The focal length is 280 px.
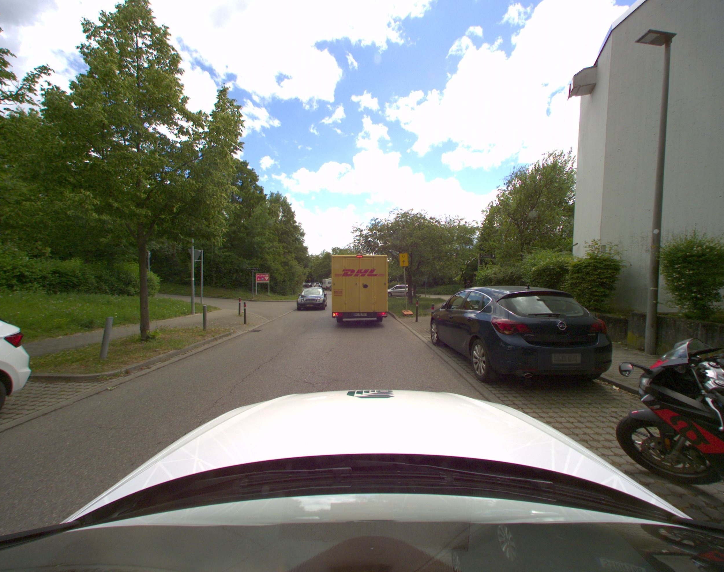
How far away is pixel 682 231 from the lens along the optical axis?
6143 mm

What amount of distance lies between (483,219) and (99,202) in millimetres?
20303

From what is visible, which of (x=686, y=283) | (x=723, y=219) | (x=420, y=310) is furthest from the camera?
(x=420, y=310)

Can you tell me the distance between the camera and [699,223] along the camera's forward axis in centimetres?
588

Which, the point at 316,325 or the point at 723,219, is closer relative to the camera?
the point at 723,219

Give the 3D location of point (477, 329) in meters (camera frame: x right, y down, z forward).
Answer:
(1.81, 0.67, 4.35)

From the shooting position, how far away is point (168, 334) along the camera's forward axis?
7.86m

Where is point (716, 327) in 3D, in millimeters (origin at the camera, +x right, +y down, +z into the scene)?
(5932, 675, 4578)

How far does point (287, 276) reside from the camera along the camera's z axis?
95.5ft

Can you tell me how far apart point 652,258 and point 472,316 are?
4.07 m

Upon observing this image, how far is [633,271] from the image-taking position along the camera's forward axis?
7.20m

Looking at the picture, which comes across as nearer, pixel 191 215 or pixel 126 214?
pixel 126 214

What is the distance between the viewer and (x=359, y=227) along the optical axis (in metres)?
19.5

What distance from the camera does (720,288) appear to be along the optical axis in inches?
219

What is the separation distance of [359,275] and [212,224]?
4.94 m

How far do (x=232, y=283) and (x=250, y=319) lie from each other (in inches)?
641

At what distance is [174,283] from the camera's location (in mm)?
25654

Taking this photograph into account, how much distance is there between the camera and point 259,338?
8346mm

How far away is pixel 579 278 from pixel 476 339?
531 cm

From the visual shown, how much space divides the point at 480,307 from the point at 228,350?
18.9ft

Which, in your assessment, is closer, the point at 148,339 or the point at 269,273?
the point at 148,339

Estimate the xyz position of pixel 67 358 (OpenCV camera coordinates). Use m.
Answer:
(-5.35, 1.31, 5.20)

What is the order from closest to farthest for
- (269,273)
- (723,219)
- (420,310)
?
1. (723,219)
2. (420,310)
3. (269,273)
